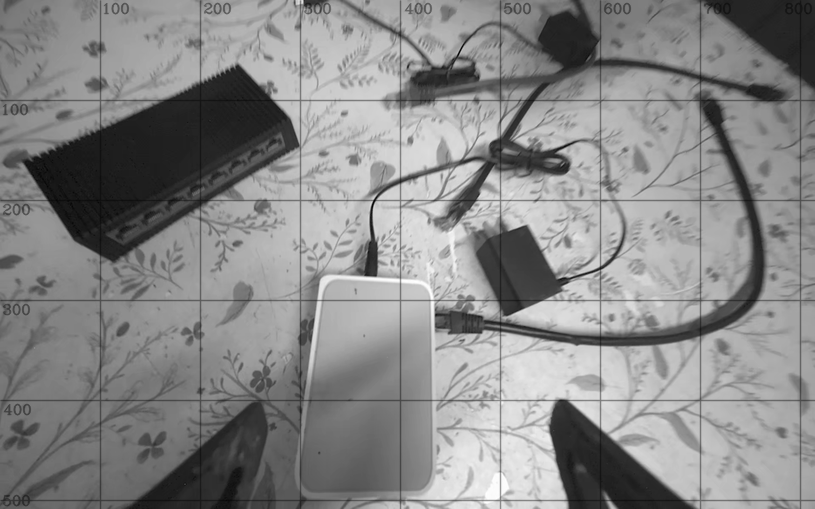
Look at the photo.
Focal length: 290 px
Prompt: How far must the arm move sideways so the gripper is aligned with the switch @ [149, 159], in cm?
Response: left 16.0 centimeters

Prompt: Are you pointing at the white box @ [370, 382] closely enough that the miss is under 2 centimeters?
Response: no

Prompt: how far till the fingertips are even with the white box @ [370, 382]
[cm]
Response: 4.9 centimeters

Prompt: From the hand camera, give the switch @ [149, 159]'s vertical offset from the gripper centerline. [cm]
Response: up 5.8 centimeters

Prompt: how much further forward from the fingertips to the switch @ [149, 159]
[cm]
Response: 12.7 centimeters

